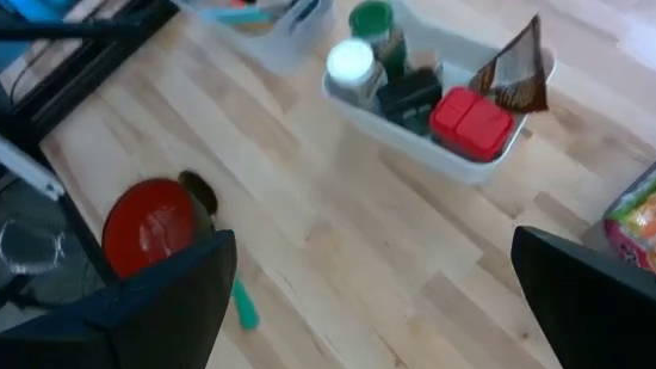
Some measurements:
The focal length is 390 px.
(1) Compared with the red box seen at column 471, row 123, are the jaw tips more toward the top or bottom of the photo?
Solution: Bottom.
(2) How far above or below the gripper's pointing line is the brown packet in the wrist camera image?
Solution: Up: 3 cm.
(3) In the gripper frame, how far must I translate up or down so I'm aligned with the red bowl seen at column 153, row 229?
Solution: Down: 15 cm.
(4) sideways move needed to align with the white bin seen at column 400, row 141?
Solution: Right: 4 cm.
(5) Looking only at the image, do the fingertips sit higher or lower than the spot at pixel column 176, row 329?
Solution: Higher.
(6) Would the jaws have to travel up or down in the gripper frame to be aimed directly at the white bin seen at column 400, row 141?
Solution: Down.
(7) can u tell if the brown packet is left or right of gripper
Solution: Right.
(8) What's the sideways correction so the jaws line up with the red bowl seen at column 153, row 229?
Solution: Left: 23 cm.
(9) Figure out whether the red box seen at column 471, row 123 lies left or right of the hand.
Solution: Right.
